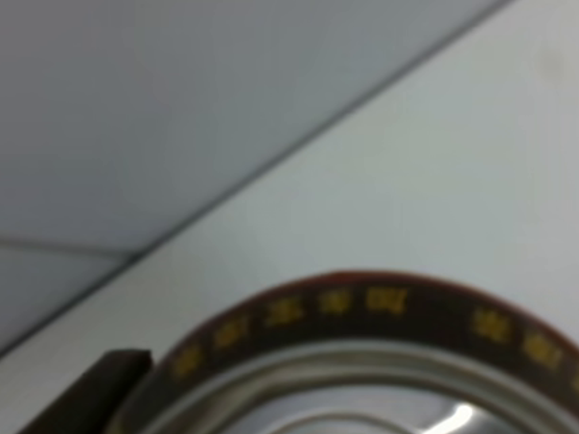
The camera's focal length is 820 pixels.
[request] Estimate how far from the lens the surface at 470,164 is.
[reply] 34.4 centimetres
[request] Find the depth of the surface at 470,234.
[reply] 34.0 centimetres
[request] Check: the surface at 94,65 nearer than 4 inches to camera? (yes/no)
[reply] no
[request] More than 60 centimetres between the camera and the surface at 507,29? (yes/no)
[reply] no
